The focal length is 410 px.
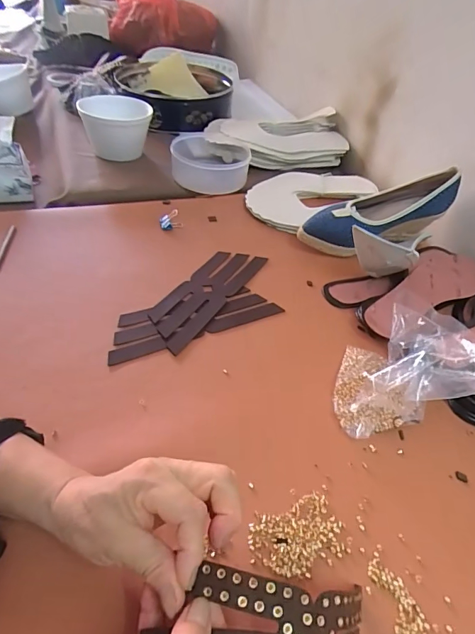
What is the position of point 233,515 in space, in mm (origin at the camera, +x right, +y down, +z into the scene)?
(-2, 122, 255)

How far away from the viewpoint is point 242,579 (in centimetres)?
23.8

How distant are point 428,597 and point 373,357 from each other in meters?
0.228

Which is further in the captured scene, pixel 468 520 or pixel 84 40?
pixel 84 40

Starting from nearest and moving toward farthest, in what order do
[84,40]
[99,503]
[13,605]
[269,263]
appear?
[99,503]
[13,605]
[269,263]
[84,40]

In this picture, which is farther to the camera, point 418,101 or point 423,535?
point 418,101

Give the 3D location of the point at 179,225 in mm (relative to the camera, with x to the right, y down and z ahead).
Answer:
(-90, -142, 638)

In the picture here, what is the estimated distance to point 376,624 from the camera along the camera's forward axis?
0.302 m

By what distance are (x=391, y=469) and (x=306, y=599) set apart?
0.634ft

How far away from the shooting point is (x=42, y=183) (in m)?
0.802

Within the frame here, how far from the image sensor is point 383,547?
0.342 metres

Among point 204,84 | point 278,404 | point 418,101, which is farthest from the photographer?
point 204,84

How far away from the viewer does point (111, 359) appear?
0.448m

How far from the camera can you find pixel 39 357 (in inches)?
17.36

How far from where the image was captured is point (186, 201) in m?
0.688

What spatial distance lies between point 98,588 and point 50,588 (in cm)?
3.5

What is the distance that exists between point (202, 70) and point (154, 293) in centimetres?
71.6

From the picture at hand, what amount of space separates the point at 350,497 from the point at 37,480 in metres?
0.257

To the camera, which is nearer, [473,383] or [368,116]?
[473,383]

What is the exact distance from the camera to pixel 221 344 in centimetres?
48.0

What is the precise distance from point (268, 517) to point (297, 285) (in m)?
0.312

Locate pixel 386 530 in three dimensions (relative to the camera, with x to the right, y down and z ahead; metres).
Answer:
(0.127, 0.181, 0.351)

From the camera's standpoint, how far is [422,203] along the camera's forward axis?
1.917 ft
